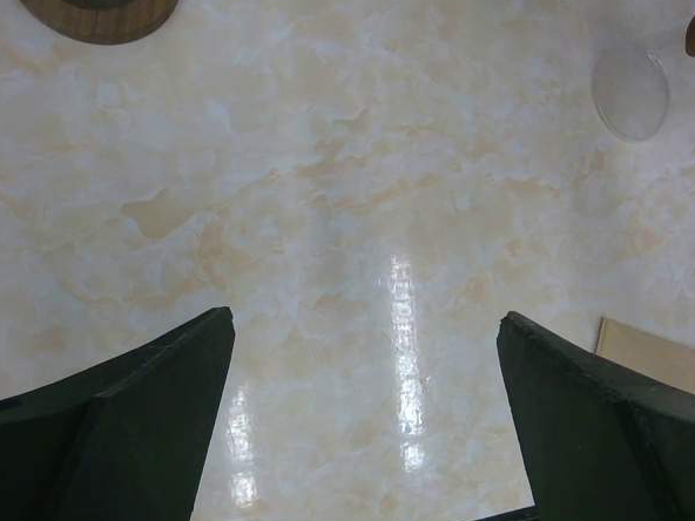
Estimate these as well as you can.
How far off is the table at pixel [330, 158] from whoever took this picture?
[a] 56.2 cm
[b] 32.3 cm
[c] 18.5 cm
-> b
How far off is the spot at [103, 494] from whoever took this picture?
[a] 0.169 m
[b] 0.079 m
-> b
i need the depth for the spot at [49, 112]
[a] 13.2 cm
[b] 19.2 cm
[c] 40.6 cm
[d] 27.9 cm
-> d
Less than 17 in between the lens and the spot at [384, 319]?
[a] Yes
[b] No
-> a
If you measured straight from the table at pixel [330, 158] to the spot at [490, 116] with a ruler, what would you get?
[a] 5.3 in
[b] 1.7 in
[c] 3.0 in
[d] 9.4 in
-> a
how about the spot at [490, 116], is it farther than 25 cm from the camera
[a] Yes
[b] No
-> a
